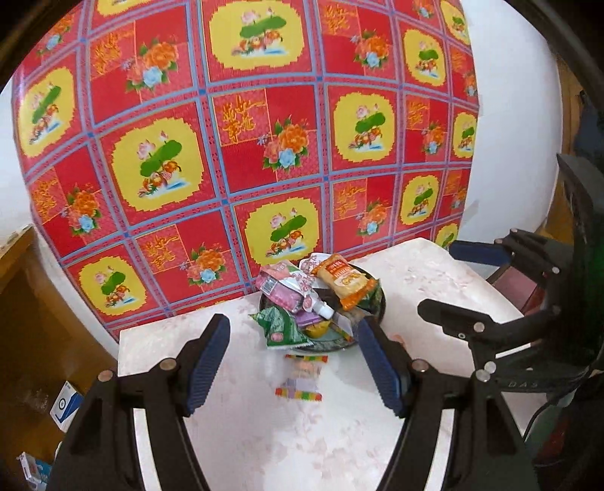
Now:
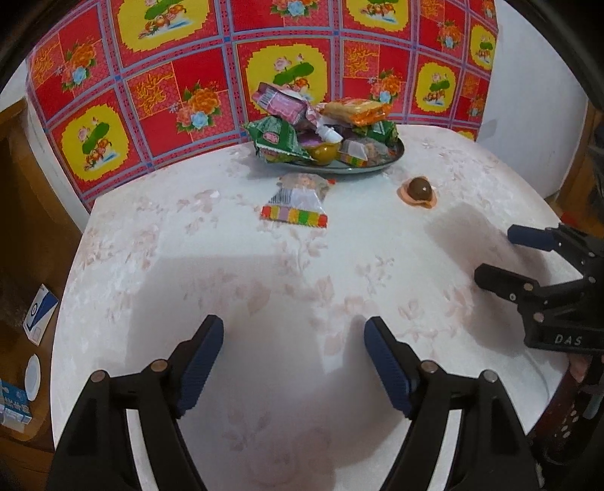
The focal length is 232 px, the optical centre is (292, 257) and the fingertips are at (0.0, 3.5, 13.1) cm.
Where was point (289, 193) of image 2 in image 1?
[294, 381]
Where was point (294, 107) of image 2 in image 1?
[292, 296]
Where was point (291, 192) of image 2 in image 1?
[296, 381]
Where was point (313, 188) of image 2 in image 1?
[311, 373]
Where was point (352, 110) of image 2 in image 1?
[342, 292]
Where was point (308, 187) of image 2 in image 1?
[307, 372]
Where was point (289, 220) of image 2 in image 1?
[295, 397]
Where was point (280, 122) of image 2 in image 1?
[282, 315]
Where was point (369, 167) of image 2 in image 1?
[354, 340]
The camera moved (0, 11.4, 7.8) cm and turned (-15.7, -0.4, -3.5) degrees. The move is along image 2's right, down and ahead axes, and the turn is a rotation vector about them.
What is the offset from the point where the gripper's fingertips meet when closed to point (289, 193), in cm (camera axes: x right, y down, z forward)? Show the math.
Match in image 1: (294, 381)
Lens distortion: too large to triangulate
Estimated depth ≈ 16.8 cm
Right of the camera ≈ -0.2 cm
Down from the camera ≈ -4.8 cm
Offset = (right, down, depth) - fingertips = (-0.2, -4.8, 16.8) - (0.0, 3.5, 13.1) = (-0.2, -8.3, 3.7) cm
Between the fingers? no
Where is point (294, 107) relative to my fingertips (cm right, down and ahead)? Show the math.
Match in image 1: (292, 296)
Lens distortion: too large to triangulate
Estimated depth ≈ 18.5 cm
Right of the camera ≈ 0.2 cm
Down from the camera ≈ -14.1 cm
Offset = (right, down, depth) - fingertips = (0.2, -14.1, 18.5) - (0.0, 3.5, 13.1) = (0.2, -17.6, 5.4) cm
Between the fingers? no
